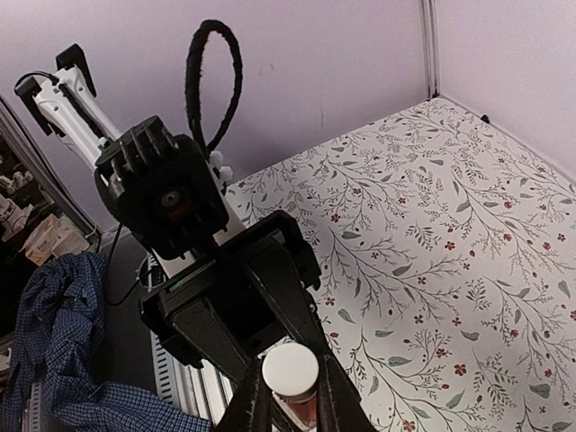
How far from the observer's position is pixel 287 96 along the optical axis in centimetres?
68.7

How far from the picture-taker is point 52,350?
0.41 m

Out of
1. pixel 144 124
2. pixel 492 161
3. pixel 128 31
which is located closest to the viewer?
pixel 144 124

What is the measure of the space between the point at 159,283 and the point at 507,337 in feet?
1.96

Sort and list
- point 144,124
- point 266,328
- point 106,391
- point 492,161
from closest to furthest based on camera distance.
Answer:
point 144,124
point 266,328
point 106,391
point 492,161

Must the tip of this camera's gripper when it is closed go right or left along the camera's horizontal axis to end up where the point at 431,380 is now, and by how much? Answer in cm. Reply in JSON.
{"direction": "right", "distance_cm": 17.7}

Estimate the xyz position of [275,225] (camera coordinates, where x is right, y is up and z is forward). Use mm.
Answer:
(-8, -6, 174)

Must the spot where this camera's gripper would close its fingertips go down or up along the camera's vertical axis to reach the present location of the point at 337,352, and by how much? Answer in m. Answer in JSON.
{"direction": "down", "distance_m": 0.134}

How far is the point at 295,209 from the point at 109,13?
21.56 inches

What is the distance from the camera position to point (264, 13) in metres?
0.55

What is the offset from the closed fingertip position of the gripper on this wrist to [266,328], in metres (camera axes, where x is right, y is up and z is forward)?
(-0.014, -0.014, 0.077)

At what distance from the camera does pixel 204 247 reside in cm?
15.1

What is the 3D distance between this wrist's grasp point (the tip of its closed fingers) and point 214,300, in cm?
6.4

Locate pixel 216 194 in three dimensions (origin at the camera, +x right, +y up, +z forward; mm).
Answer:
(-28, 8, 118)

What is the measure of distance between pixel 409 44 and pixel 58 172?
93.4 cm

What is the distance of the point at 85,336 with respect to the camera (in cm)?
42.1

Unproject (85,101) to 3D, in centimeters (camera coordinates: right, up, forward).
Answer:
(-22.1, 12.2, 26.6)

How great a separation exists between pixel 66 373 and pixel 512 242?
748 millimetres

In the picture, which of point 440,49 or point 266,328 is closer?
point 266,328

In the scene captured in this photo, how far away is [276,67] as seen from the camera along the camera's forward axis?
0.63m

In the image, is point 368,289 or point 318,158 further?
point 318,158

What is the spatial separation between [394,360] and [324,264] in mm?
193

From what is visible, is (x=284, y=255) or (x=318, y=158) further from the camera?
(x=318, y=158)

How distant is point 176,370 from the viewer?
0.42 m

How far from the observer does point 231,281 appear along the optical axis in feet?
0.49

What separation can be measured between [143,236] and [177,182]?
0.085 ft

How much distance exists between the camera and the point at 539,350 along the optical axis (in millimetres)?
285
